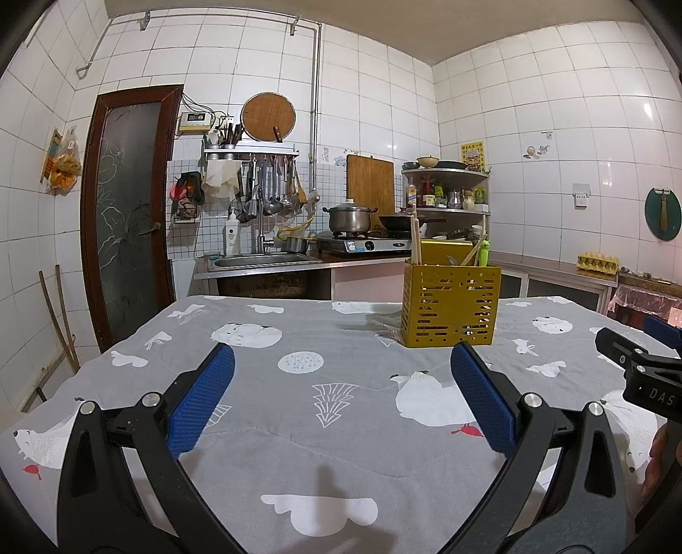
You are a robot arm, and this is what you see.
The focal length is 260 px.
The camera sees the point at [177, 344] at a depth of 34.7 cm.
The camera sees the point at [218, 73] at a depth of 124.3 cm.
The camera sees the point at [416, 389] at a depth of 28.1 cm.
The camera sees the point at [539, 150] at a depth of 141.2 cm.
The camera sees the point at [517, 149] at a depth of 158.2 cm.
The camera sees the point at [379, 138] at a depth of 193.0 cm.
